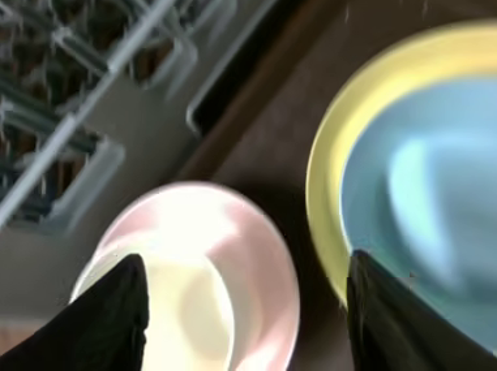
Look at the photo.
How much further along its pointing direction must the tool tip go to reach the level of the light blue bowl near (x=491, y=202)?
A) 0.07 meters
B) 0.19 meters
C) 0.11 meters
C)

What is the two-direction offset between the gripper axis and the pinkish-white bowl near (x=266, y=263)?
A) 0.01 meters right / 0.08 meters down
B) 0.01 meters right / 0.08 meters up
A)

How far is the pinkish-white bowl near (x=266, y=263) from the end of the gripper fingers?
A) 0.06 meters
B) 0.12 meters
B)

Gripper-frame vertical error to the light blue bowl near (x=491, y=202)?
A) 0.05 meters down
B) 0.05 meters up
A)

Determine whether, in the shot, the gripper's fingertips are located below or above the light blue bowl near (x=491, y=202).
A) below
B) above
A)

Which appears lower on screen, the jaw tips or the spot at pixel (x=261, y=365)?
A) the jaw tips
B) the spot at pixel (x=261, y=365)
B)

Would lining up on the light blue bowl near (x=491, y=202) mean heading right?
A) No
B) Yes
B)

